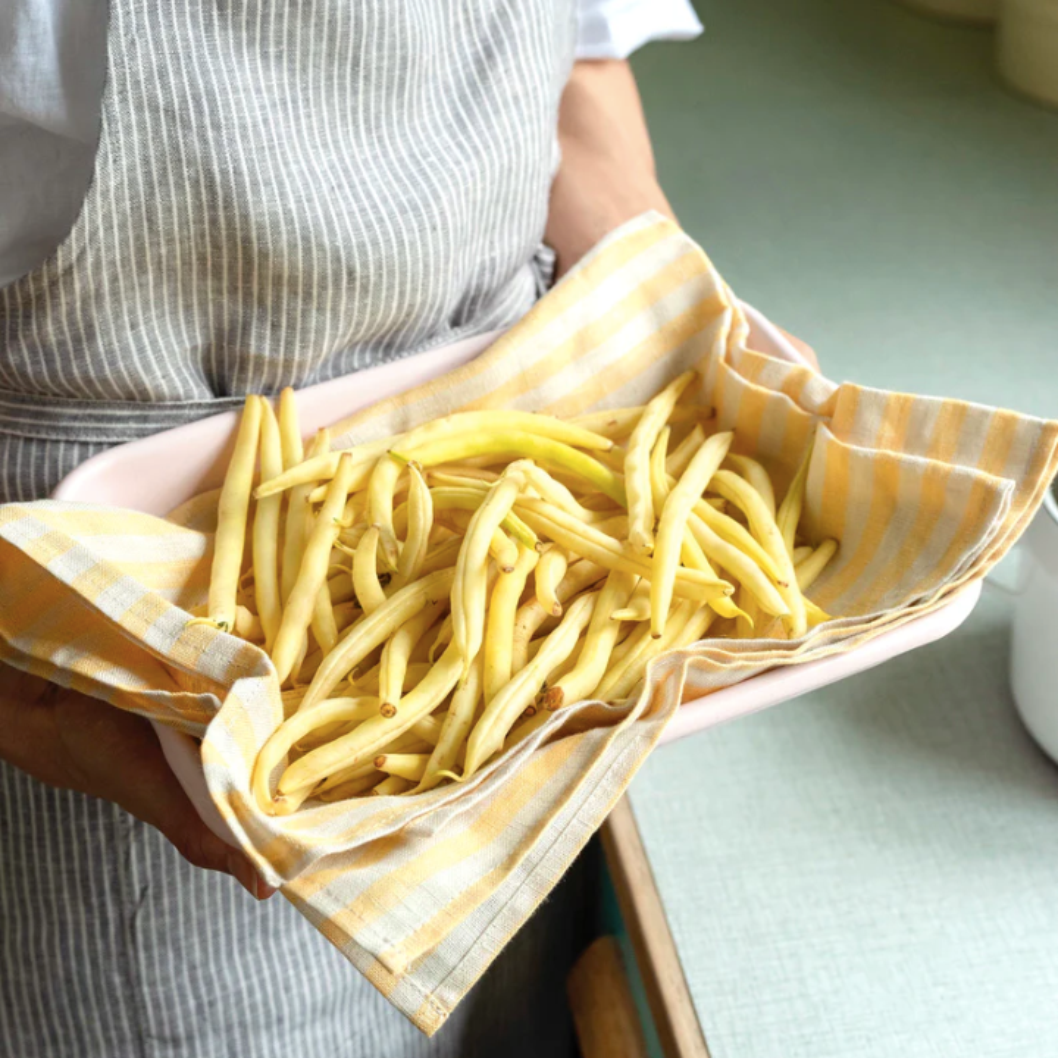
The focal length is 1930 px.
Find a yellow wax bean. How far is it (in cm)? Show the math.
Pixel: (268, 531)
Edges: (268, 401), (268, 648)
Apparent span = 648 - 401 = 247 px
True span ~ 10.1 cm
Depth = focal length * true span / apparent span = 1930 * 10.1 / 247 = 78.9 cm
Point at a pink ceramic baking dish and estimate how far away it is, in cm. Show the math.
Pixel: (334, 401)
Edges: (91, 460), (951, 629)
Apparent span = sqrt((951 - 91)**2 + (629 - 460)**2) = 876 px
True span ~ 37.4 cm
Depth = focal length * true span / apparent span = 1930 * 37.4 / 876 = 82.4 cm
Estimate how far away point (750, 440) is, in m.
0.860
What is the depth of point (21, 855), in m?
0.917
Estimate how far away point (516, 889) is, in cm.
68.3
